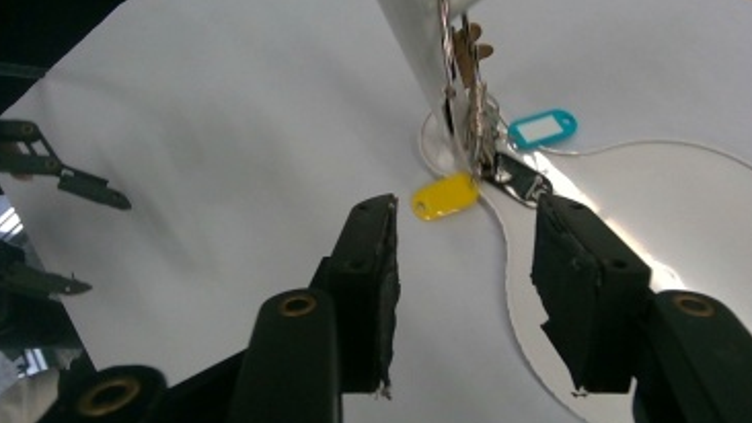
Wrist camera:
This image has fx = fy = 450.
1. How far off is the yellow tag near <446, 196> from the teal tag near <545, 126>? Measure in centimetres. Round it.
8 centimetres
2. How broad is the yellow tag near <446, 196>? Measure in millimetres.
21 millimetres
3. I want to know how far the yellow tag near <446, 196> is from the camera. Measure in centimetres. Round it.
29 centimetres
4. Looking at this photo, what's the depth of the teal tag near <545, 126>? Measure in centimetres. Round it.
29 centimetres
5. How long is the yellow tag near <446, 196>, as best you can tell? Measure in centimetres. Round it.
4 centimetres
